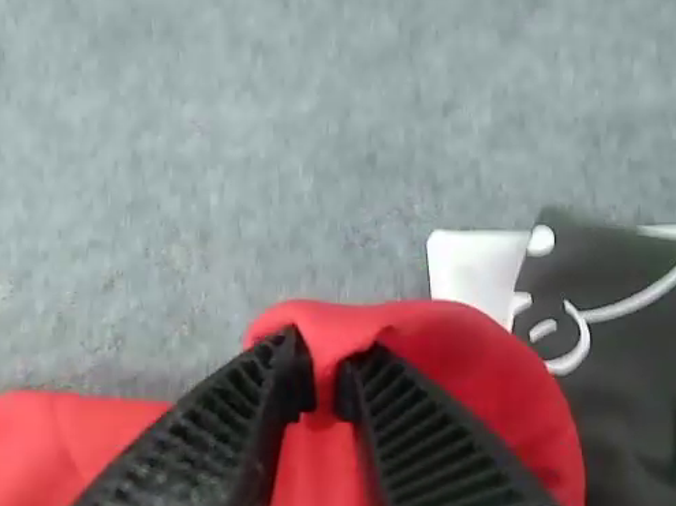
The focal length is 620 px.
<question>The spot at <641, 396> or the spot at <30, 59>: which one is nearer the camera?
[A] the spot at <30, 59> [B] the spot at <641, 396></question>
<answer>B</answer>
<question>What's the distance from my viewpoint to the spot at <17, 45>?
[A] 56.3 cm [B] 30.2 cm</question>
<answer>B</answer>
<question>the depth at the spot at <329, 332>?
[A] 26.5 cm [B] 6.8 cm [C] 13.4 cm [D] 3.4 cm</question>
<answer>C</answer>
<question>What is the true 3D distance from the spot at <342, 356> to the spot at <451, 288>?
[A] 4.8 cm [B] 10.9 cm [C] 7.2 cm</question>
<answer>B</answer>
